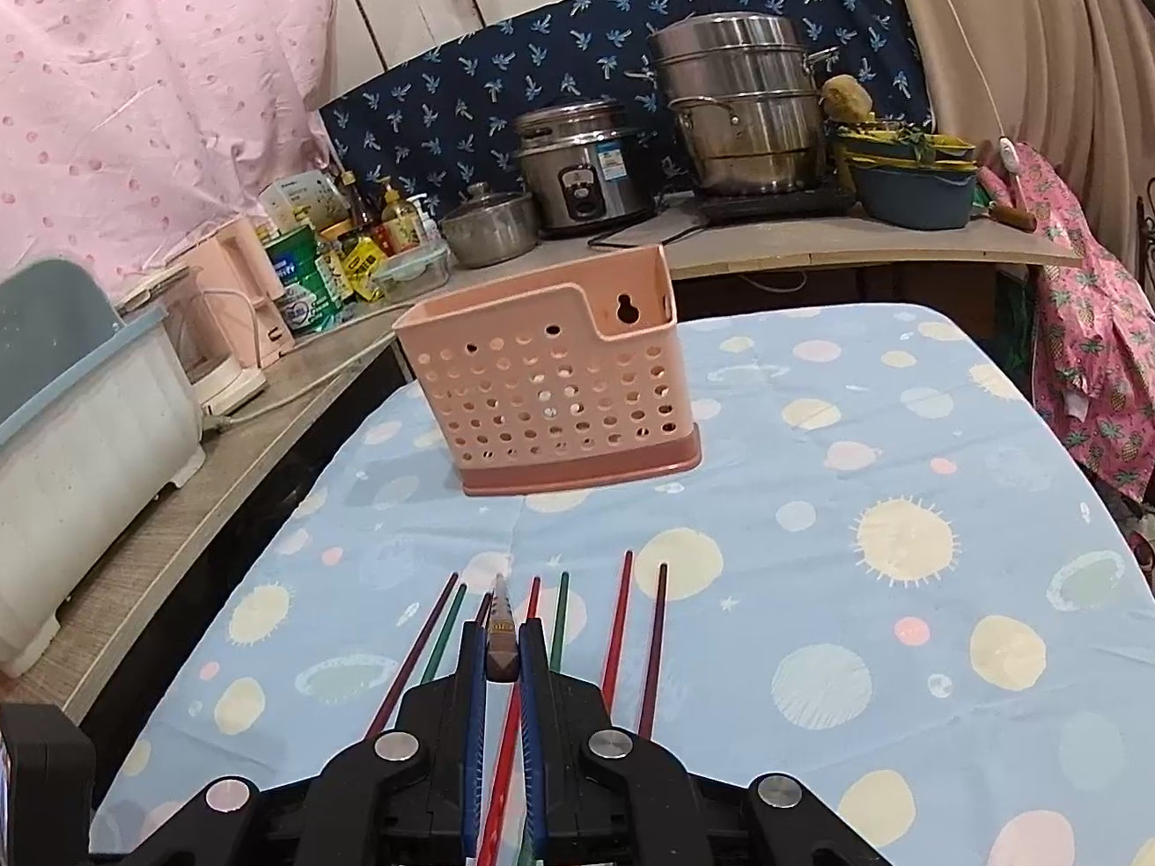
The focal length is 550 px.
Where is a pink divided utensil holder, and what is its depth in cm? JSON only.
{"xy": [551, 376], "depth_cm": 34.6}
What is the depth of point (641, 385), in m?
0.339
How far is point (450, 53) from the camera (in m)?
0.938
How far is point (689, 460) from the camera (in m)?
0.367
